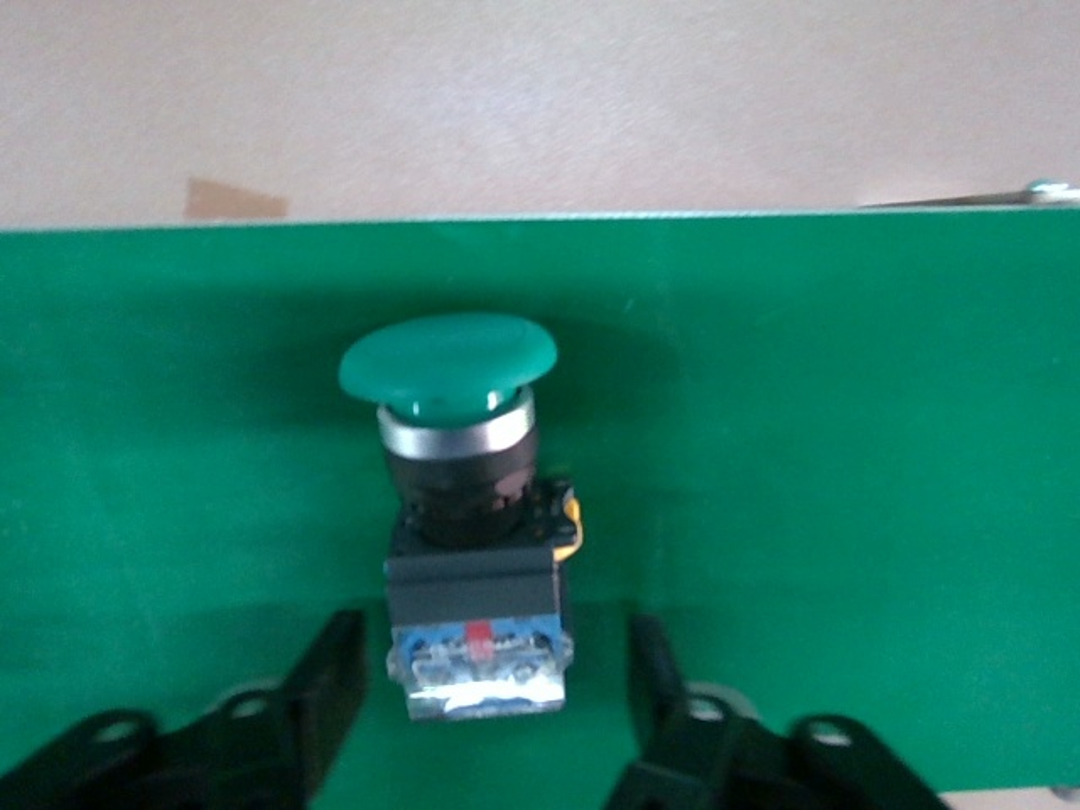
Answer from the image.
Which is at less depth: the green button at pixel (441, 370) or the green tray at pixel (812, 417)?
green button
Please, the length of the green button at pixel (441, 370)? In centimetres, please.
4.0
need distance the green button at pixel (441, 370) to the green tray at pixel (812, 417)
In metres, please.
0.080
